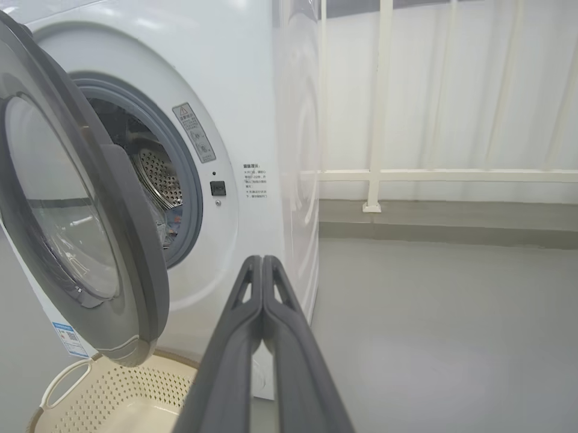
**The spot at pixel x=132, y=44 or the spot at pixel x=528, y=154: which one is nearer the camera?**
spot at pixel x=132, y=44

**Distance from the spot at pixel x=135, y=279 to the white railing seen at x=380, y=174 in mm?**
1186

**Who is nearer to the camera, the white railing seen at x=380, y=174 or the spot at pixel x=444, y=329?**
spot at pixel x=444, y=329

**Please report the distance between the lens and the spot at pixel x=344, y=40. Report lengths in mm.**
1220

